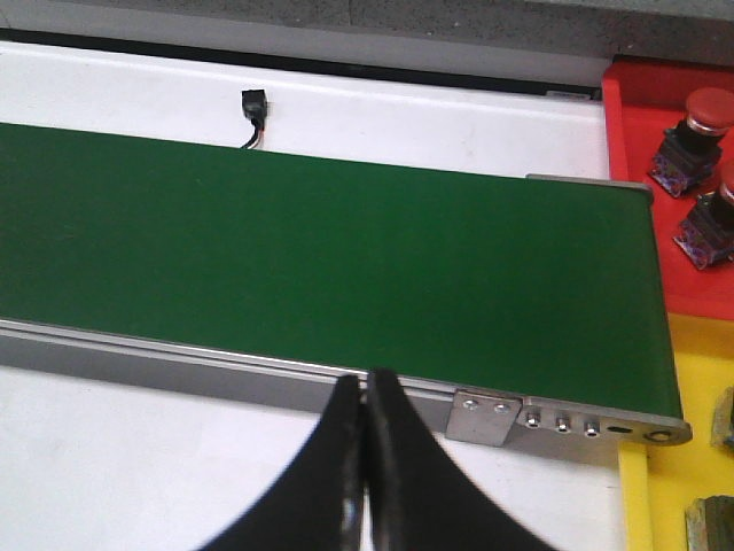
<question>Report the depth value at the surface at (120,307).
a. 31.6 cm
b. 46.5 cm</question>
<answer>a</answer>
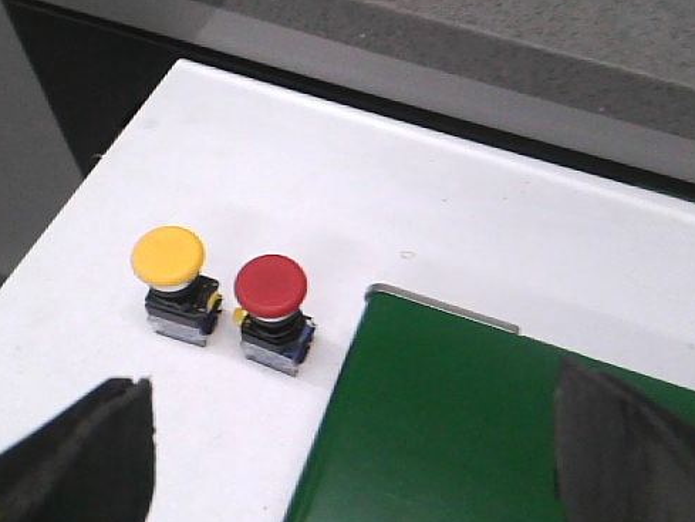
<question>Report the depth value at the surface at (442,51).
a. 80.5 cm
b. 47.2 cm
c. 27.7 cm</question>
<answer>b</answer>
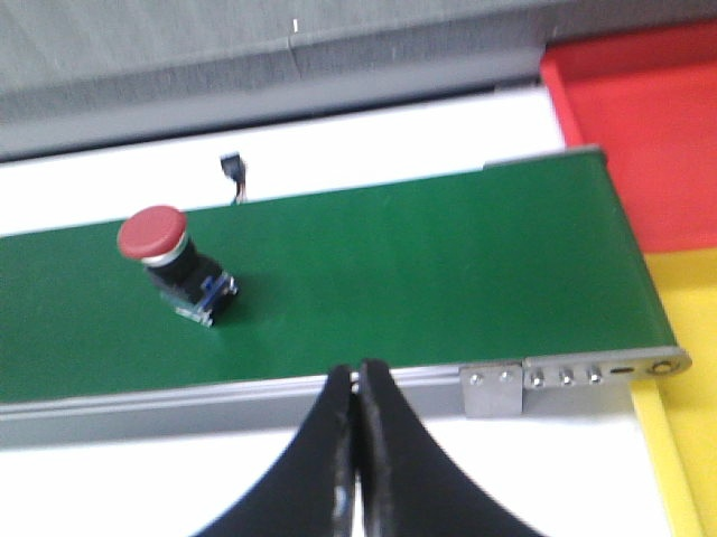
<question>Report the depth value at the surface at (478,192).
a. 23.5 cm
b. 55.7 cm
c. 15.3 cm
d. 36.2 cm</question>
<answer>d</answer>
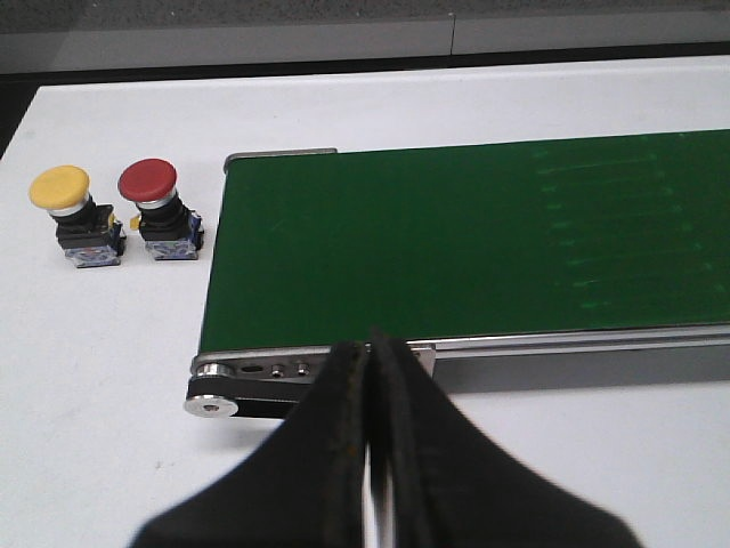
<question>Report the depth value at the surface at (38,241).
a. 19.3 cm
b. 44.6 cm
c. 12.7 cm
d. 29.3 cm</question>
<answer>b</answer>
